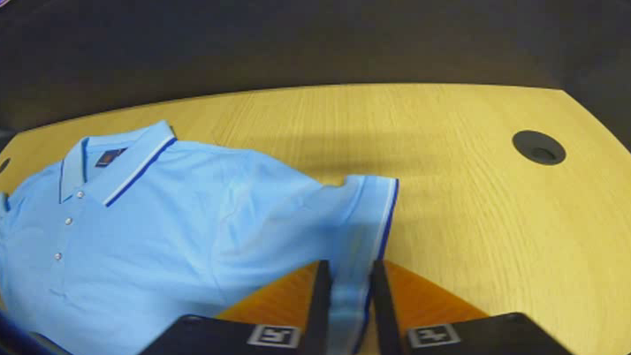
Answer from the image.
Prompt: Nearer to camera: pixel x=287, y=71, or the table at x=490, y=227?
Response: the table at x=490, y=227

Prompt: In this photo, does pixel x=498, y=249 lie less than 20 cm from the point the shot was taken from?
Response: yes

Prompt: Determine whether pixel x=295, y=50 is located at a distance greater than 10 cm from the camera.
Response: yes

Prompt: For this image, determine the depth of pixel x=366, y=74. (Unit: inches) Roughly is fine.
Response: roughly 12 in

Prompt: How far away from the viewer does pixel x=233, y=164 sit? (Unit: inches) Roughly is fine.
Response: roughly 8 in

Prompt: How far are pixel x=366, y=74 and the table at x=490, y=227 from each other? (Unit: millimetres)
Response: roughly 237 mm

